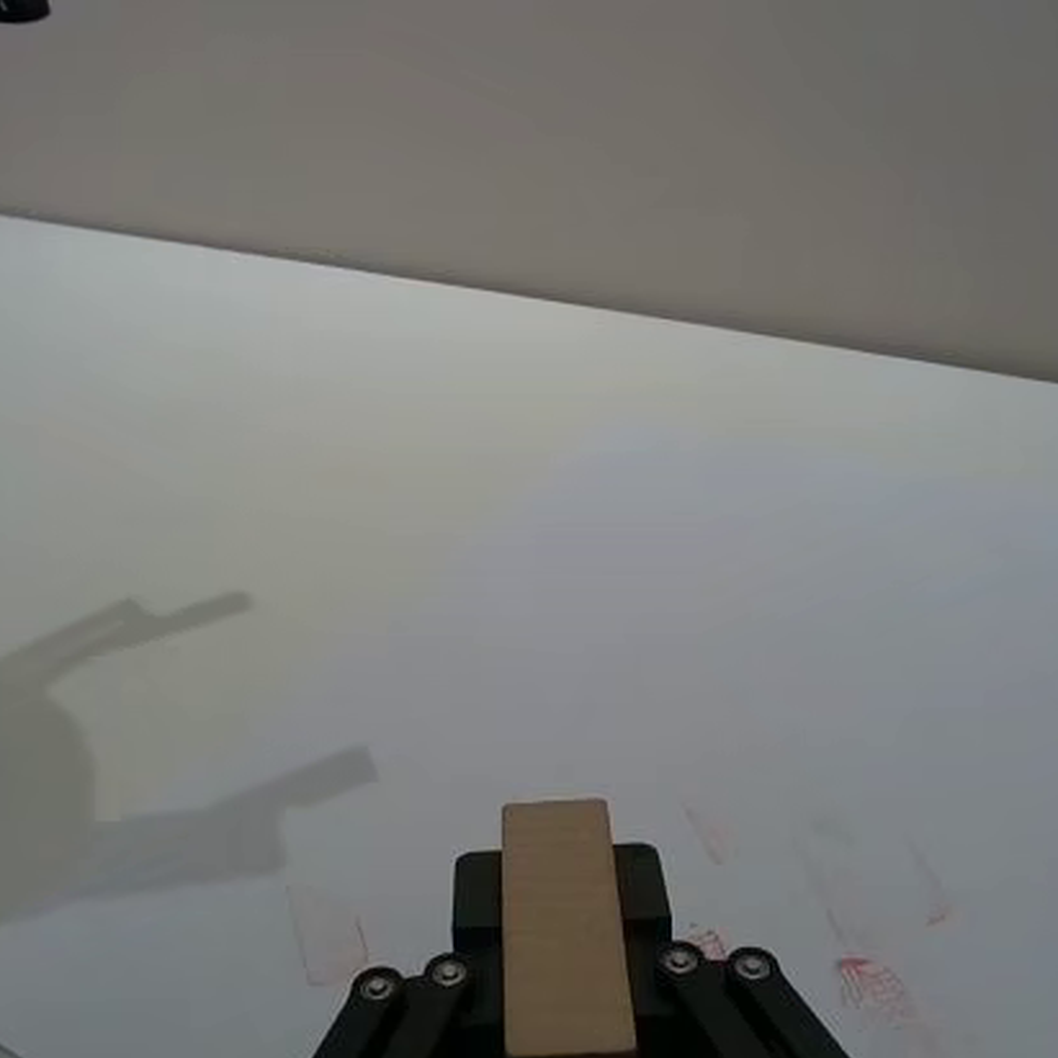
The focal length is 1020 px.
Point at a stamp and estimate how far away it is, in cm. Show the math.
Pixel: (565, 933)
Edge pixels: (502, 937), (623, 933)
Apparent size = sqrt((623 - 502)^2 + (937 - 933)^2) = 121 px
Actual size: about 1.7 cm
Distance from the camera = focal length * actual size / apparent size = 1020 * 1.7 / 121 = 14.3 cm
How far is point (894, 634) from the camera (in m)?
0.27
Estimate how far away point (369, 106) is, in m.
0.52
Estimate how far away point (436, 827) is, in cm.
21.9
